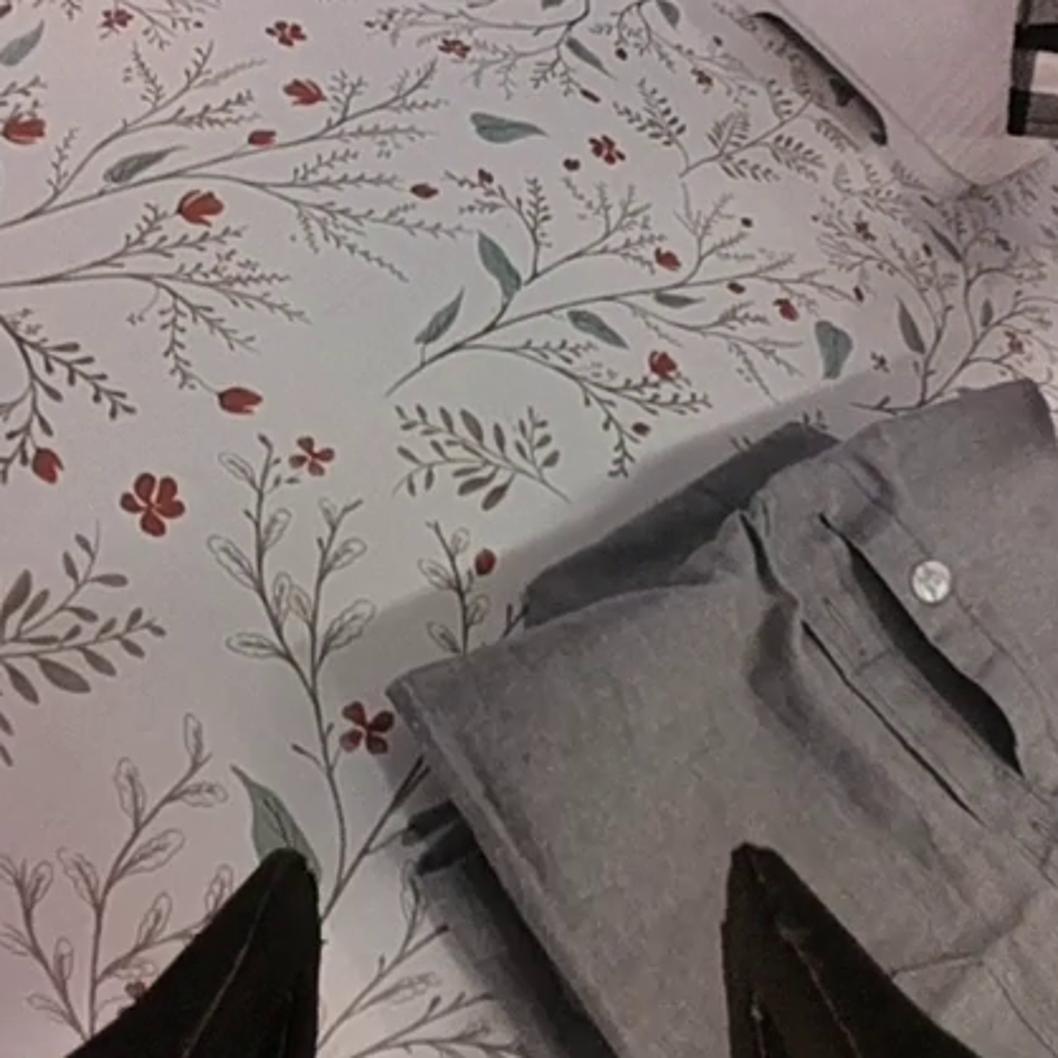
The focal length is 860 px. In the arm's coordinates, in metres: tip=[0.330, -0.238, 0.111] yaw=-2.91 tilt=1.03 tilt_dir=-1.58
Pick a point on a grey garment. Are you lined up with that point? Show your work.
Grey garment: pixel (990, 765)
Going straight down, the gripper lands at: (354, 897)
Gap right in the picture ≈ 0.162 m
Gap up in the picture ≈ 0.025 m
Picture right, in the arm's axes = (cos(yaw), sin(yaw)) = (cos(-2.91), sin(-2.91)) = (-0.973, -0.230)
Picture up, in the arm's axes = (-sin(yaw), cos(yaw)) = (0.230, -0.973)
Move = gap right · picture right + gap up · picture up = 0.162 · (-0.973, -0.230) + 0.025 · (0.230, -0.973) = (-0.152, -0.062) m
New position = tip + move = (0.330, -0.238) + (-0.152, -0.062) = (0.178, -0.300) m
Distance to move = √((-0.152)² + (-0.062)²) = 0.164 m
Lined up (within 0.02 m)? 0.164 ≥ 0.02, so no
